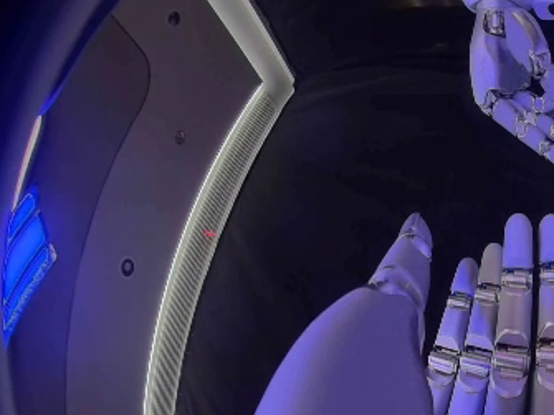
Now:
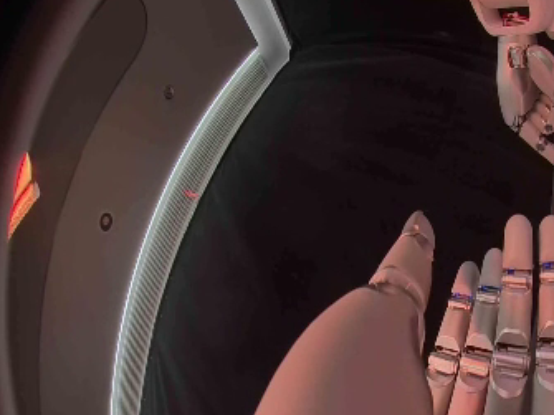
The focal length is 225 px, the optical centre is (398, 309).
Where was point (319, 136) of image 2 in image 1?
[330, 164]
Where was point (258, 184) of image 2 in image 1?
[274, 218]
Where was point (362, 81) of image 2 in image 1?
[367, 104]
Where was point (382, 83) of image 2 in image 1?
[387, 103]
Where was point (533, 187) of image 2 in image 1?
[547, 189]
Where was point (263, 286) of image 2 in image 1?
[286, 319]
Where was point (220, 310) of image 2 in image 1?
[246, 343]
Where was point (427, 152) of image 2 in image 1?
[437, 168]
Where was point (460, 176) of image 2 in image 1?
[472, 188]
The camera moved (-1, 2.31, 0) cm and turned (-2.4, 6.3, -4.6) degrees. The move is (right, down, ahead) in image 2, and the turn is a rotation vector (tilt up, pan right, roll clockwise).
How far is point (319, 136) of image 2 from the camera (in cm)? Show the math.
Same point in image 1: (330, 164)
Lens distortion: too large to triangulate
Estimated depth ≈ 73.2 cm
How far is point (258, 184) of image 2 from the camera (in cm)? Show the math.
Same point in image 1: (274, 218)
Lens distortion: too large to triangulate
Estimated depth ≈ 74.2 cm
